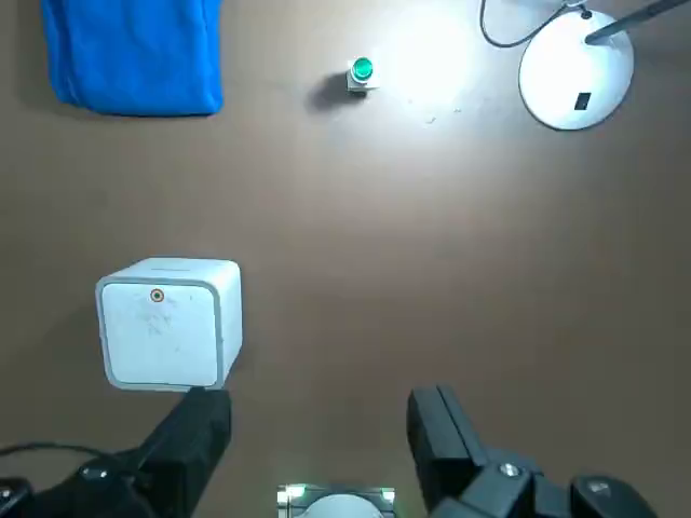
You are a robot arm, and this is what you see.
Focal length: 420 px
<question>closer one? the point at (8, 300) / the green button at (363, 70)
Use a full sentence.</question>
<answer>Out of the point at (8, 300) and the green button at (363, 70), closest to the camera is the green button at (363, 70).</answer>
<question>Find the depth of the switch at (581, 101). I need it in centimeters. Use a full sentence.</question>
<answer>The distance between the lens and the switch at (581, 101) is 52.6 cm.</answer>
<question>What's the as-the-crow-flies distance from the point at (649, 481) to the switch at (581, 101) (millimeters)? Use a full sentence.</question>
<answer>The Euclidean distance from the point at (649, 481) to the switch at (581, 101) measures 632 mm.</answer>
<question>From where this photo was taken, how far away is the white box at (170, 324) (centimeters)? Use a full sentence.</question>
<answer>Measured from the camera, the white box at (170, 324) is 49.4 cm away.</answer>
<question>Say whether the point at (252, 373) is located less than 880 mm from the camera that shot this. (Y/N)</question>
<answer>Y</answer>
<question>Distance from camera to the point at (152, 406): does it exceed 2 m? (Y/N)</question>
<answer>N</answer>
